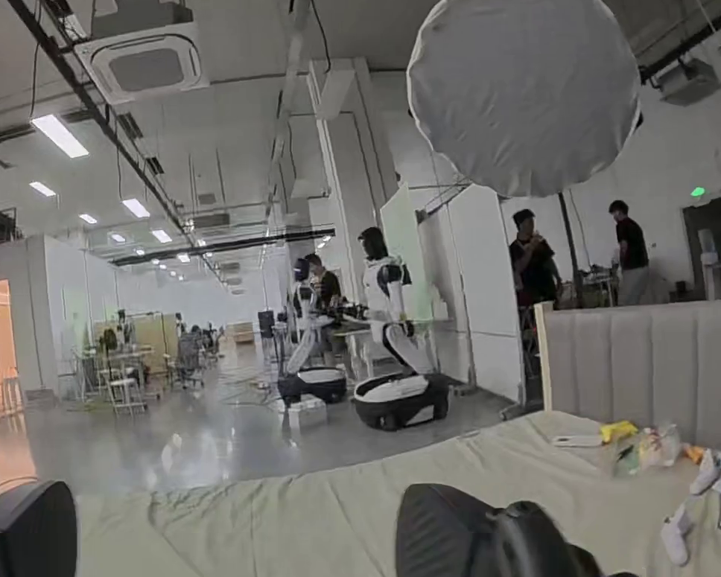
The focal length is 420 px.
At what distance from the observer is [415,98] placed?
144.1 centimetres

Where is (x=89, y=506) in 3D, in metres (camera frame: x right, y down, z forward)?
(-0.735, 0.641, 0.927)

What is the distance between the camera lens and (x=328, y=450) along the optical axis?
288.8 cm

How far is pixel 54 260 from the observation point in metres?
6.063

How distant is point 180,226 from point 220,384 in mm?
3363

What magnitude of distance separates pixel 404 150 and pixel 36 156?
6795 millimetres

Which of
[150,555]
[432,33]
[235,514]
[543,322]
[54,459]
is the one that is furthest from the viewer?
[54,459]

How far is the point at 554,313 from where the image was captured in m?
1.445

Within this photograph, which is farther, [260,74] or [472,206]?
[260,74]

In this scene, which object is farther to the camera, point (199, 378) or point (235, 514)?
point (199, 378)

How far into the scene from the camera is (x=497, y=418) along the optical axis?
300.4 cm

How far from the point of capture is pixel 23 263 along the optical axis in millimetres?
5733

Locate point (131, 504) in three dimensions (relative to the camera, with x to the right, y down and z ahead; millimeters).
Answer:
(-613, 627, 974)

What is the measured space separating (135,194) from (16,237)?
2516mm

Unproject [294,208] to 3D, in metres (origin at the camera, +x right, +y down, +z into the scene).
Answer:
(-1.261, -1.578, 8.230)

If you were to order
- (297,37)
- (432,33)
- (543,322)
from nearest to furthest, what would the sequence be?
(432,33) → (543,322) → (297,37)

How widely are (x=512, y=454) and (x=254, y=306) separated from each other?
707.6cm

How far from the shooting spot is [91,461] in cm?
285.4

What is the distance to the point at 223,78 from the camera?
639.6cm

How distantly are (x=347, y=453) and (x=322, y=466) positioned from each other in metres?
0.262

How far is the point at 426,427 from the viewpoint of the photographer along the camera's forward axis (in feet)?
10.136

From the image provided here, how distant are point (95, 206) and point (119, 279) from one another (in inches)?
63.60

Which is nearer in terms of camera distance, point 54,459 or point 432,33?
point 432,33
